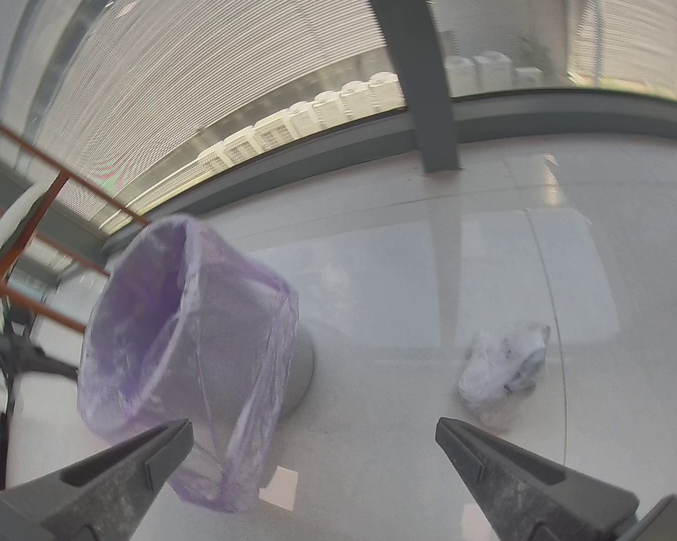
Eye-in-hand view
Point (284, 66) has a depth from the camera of 41.6 cm.
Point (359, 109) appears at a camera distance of 48.9 cm.
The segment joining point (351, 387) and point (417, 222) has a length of 26.1 cm.
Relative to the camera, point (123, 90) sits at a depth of 41.1 cm.
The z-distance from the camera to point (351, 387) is 31.7 cm.
